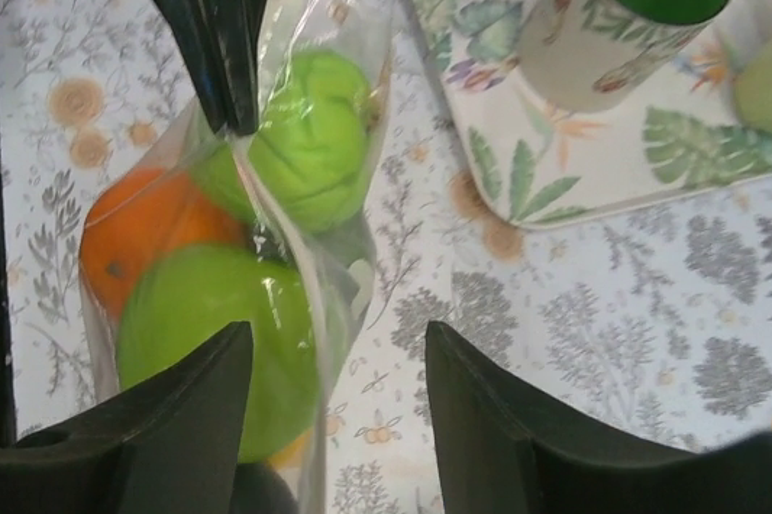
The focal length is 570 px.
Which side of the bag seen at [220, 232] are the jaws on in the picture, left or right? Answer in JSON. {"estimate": "right"}
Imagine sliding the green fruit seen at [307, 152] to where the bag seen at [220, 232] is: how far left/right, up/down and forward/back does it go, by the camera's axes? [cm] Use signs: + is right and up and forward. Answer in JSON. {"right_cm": -3.0, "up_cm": -2.2, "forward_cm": 2.2}
